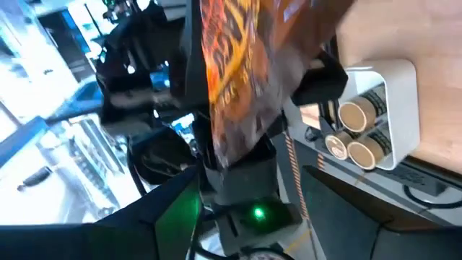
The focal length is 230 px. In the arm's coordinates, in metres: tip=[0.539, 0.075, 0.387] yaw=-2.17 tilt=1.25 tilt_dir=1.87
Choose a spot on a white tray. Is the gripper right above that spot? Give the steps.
White tray: pixel (402, 92)
Going straight down, the gripper lands: right of the image
Offset right in the image ≈ -0.032 m
Offset up in the image ≈ -0.214 m
Image right, in the arm's axes = (cos(yaw), sin(yaw)) = (cos(-2.17), sin(-2.17)) = (-0.564, -0.826)
Image up, in the arm's axes = (-sin(yaw), cos(yaw)) = (0.826, -0.564)
Move = offset right × image right + offset up × image up = -0.032 × (-0.564, -0.826) + (-0.214) × (0.826, -0.564) = (-0.159, 0.147) m
Goal = tip + move = (0.539, 0.075) + (-0.159, 0.147) = (0.380, 0.222) m
Length of the move = √((-0.159)² + 0.147²) = 0.217 m
Lined up (within 0.02 m)? 0.217 ≥ 0.02, so no
